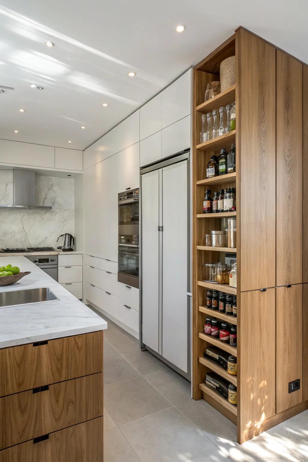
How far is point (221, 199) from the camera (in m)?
2.129
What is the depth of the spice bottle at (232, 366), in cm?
199.0
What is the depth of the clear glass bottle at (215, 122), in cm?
221.3
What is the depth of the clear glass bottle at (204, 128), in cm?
232.2
